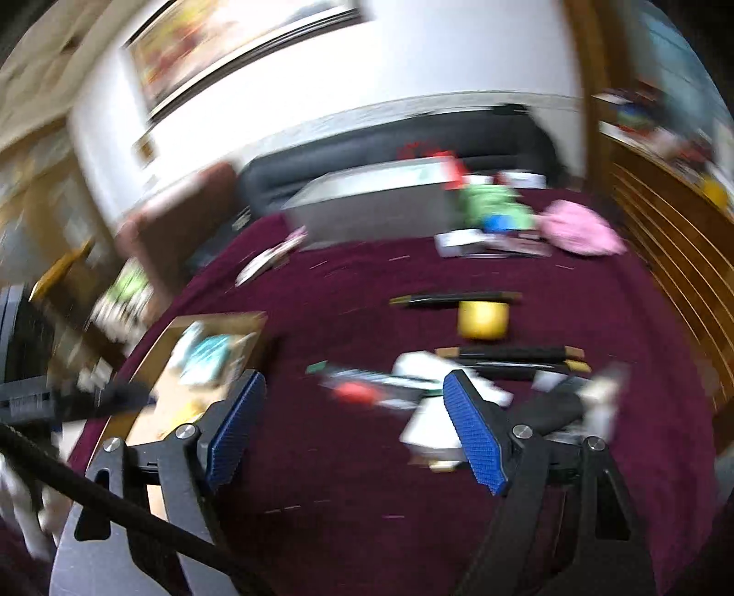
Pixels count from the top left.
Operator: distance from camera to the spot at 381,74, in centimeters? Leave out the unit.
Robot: 118
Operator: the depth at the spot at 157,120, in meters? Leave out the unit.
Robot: 1.49
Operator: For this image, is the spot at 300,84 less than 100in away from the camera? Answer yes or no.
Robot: Yes.
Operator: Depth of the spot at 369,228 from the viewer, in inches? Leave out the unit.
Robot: 18
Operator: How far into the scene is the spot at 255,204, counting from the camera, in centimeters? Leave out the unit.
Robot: 154
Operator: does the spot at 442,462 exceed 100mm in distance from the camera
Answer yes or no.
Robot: Yes.
